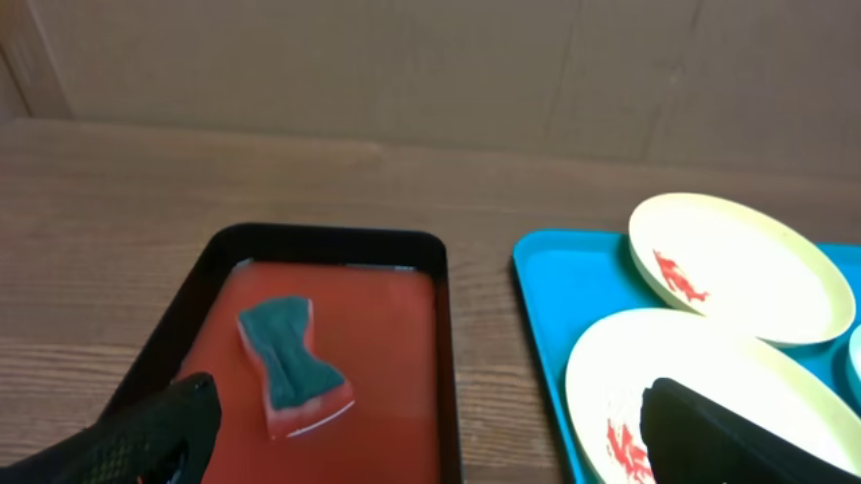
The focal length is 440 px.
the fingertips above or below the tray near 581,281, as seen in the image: Below.
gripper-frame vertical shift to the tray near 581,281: 13 centimetres down.
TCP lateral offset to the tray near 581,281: 14 centimetres right.
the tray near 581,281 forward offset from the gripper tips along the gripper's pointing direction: 27 centimetres.
